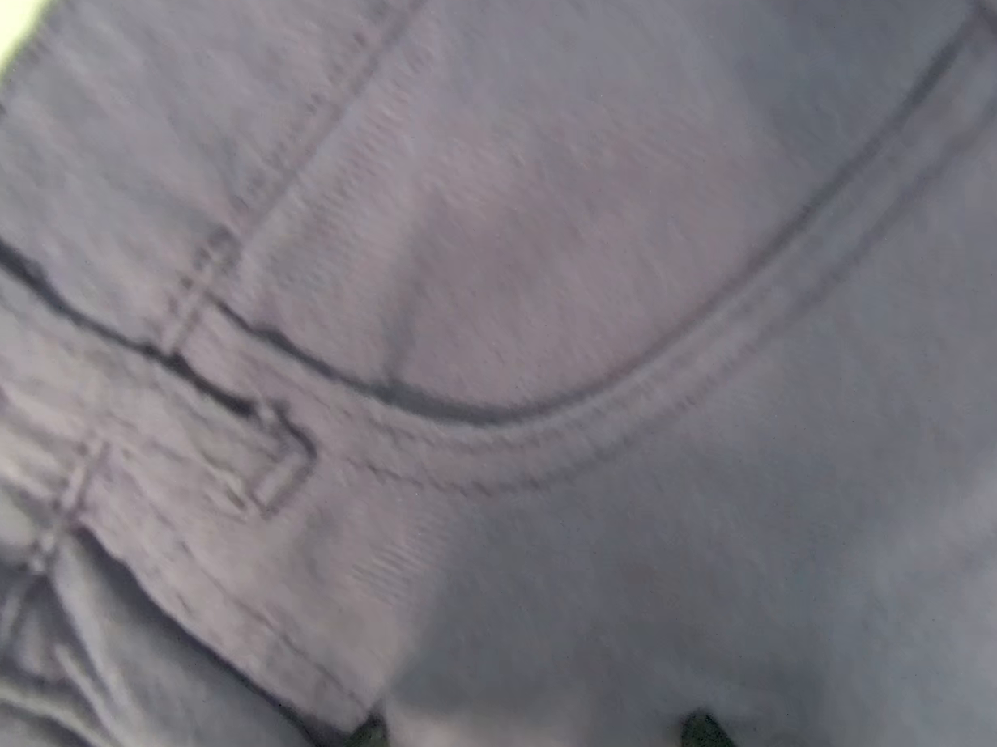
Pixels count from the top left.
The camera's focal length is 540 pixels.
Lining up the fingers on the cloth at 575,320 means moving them 0.01 metres right and 0.06 metres up.
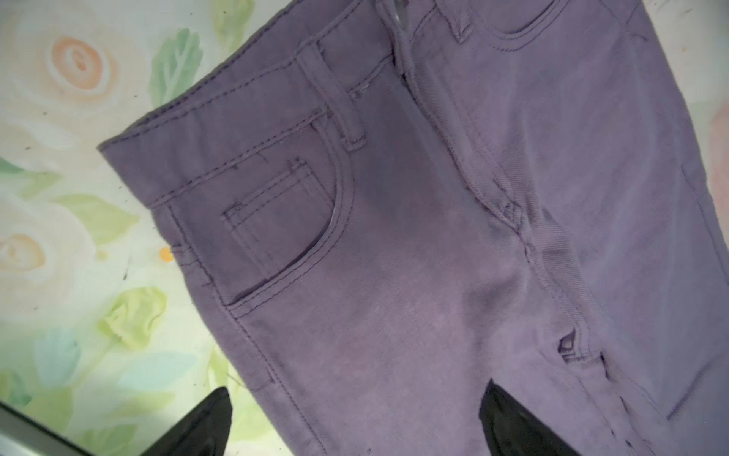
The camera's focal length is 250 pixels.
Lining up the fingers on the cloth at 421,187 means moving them 0.04 metres right and 0.04 metres up.
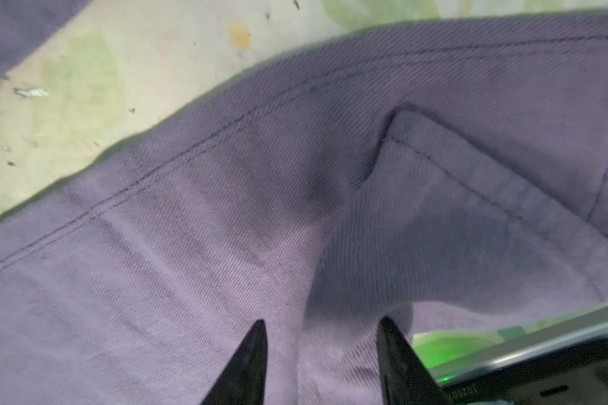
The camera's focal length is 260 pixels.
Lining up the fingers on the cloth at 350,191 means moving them 0.01 metres right and 0.03 metres up.
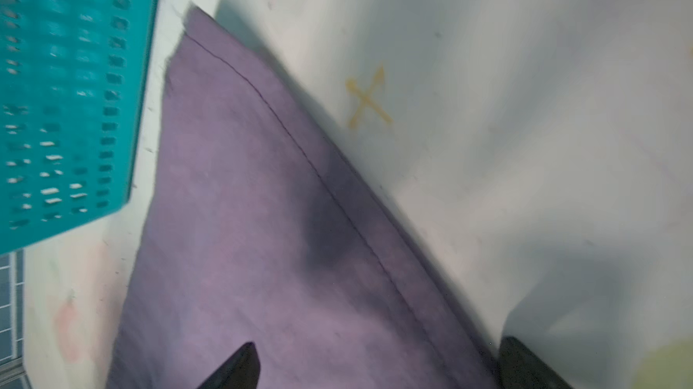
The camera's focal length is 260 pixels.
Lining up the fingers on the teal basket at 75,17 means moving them 0.16 metres left and 0.11 metres up.
